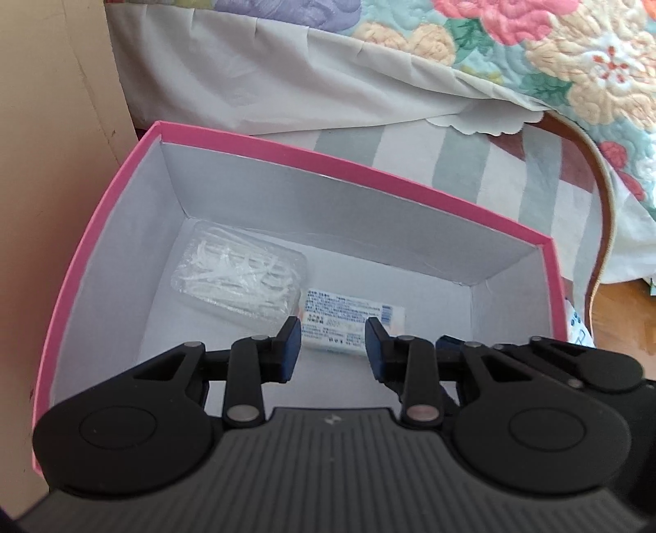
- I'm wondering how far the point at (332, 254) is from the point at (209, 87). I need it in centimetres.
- Somewhere around 19.2 centimetres.
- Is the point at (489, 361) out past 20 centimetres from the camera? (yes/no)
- No
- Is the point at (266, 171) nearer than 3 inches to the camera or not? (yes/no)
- No
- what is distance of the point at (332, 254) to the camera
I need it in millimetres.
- Around 255 millimetres.
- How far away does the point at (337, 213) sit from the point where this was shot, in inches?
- 8.0 inches.
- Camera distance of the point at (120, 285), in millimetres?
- Approximately 151 millimetres.
